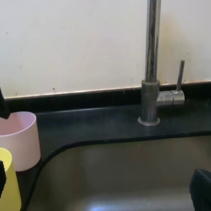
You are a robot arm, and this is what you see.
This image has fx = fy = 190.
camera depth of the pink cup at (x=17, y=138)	28 centimetres
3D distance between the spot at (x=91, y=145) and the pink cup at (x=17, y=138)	14 centimetres
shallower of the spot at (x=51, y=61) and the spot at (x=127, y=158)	the spot at (x=127, y=158)
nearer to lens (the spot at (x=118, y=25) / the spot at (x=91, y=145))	the spot at (x=91, y=145)
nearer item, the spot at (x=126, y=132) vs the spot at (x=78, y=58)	the spot at (x=126, y=132)
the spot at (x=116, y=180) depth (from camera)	41 centimetres
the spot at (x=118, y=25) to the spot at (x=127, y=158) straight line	29 centimetres
